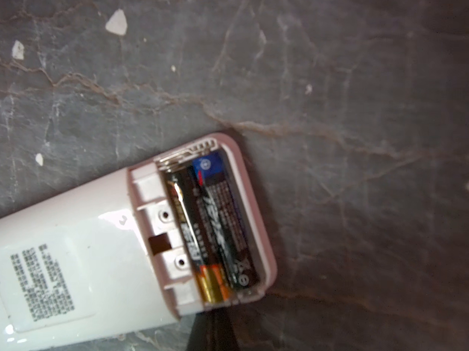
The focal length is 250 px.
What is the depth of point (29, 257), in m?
0.10
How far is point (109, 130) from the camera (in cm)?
10.1
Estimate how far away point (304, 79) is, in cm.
8.1
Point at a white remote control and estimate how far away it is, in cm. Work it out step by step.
Position in the image: (69, 264)
Opposite edges: (89, 182), (141, 329)
Size in pixels = √((141 - 89)² + (329 - 182)²) = 156 px
Physical size ≈ 5.2 cm
Depth = focal length × physical size / size in pixels = 250 × 5.2 / 156 = 8.3 cm
